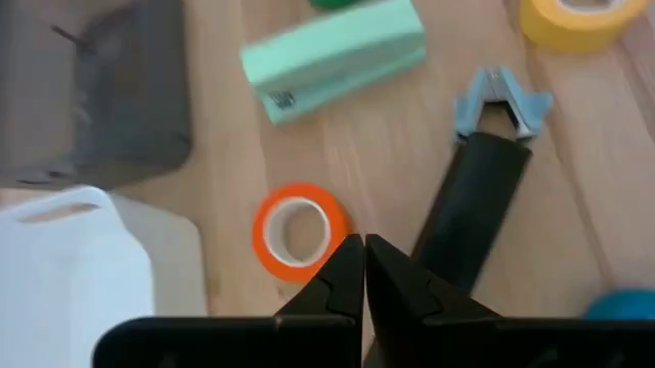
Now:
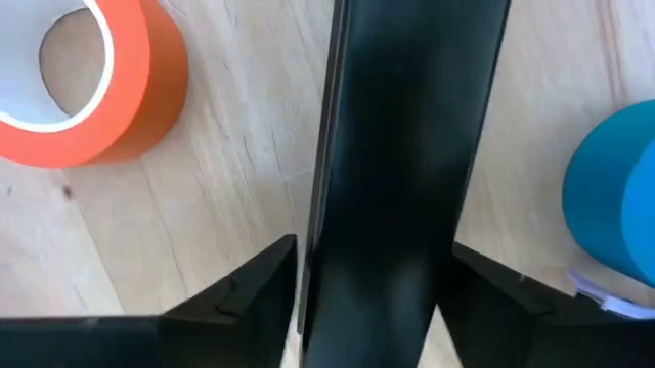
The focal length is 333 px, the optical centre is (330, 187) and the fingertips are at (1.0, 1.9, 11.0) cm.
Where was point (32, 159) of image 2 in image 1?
[276, 274]
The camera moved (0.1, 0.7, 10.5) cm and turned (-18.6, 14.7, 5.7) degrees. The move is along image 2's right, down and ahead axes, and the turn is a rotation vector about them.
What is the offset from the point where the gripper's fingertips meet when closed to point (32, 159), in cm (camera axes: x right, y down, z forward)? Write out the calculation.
Same point in image 1: (276, 274)
Lens distortion: small
Without the rotation = (276, 274) rotated by (18.6, -14.7, -5.7) degrees = (190, 175)
Shift in x = 190 − 32 = 158 px
Pixels from centre = 190 − 330 = -140 px
Depth = (focal length × move right − pixels from centre × move ahead) / shift = (333 × 0.1 − (-140) × 10.5) / 158 = (33.3 − (-1470)) / 158 = 1503.3 / 158 = 9.5 cm
Right of the camera = (x − centre x) × depth / focal length = (32 − 330) × 9.5 / 333 = -8.5 cm
Down from the camera = (y − centre y) × depth / focal length = (159 − 187) × 9.5 / 333 = -0.8 cm
From the fingertips = (right, down, depth) − fingertips = (-8.5, -0.8, 9.5) − (1.0, 1.9, 11.0) = (-9.5, -2.7, -1.5) cm
Is that point where the fingertips would close? no
